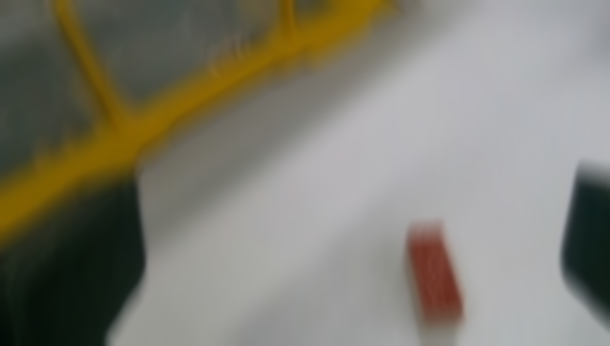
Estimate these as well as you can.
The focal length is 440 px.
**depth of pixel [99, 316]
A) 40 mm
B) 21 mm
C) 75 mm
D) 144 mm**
C

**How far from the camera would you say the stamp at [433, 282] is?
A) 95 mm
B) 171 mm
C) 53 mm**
B

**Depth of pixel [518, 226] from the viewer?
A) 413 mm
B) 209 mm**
B

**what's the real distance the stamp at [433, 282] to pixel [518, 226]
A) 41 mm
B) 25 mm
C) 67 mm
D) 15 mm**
C

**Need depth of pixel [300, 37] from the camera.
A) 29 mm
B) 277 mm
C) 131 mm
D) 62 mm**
B

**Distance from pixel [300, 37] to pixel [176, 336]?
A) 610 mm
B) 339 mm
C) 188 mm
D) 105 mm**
C

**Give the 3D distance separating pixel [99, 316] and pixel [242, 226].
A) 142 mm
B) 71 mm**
A

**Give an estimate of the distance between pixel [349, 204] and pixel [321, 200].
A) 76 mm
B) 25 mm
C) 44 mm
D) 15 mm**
D

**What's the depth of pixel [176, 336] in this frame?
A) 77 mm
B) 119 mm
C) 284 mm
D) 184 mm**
D

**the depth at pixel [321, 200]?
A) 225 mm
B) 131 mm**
A

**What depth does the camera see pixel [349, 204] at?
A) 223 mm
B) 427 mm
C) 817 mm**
A

